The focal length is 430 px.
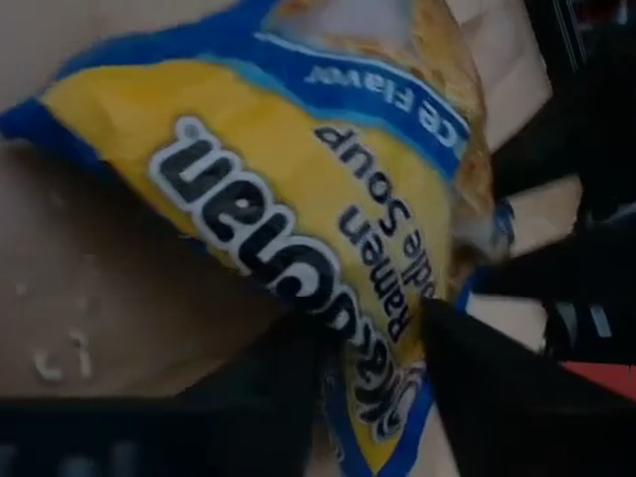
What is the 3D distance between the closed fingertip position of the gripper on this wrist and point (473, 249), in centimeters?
4.5

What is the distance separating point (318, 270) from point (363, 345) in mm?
20

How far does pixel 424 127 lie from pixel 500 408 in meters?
0.06

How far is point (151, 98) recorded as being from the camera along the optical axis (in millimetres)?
73

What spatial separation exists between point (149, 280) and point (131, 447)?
6.5cm

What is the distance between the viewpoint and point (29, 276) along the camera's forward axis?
0.08 metres

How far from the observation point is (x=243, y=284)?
0.369ft

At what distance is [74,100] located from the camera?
0.232 feet

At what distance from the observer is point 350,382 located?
9.5cm

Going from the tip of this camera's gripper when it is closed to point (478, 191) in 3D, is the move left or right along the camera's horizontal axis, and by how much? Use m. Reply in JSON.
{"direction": "right", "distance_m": 0.032}

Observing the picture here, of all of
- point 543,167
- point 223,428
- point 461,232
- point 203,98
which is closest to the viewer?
point 223,428

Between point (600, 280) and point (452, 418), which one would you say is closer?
point (452, 418)

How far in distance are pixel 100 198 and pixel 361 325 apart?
2.36 inches

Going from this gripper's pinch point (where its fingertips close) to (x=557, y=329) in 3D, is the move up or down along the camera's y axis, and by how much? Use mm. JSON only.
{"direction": "down", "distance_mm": 42}

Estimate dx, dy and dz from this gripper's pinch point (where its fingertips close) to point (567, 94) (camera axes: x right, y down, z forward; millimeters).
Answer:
(64, -65, 22)

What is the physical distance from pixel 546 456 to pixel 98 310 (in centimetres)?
8.3

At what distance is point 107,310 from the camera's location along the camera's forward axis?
9.0cm

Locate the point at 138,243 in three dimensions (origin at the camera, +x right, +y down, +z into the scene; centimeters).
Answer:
(-3.9, 0.1, 9.5)

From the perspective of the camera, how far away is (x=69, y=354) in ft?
0.28

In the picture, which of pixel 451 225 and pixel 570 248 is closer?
pixel 451 225

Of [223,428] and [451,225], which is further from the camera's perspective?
[451,225]

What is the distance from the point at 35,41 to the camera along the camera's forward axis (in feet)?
0.28

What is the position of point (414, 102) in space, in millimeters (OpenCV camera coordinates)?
(22, -32, 99)

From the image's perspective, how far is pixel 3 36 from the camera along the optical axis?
3.28 inches

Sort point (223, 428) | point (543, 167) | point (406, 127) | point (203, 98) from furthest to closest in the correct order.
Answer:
point (543, 167)
point (406, 127)
point (203, 98)
point (223, 428)

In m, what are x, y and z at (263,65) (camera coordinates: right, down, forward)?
(-0.011, -0.033, 0.083)
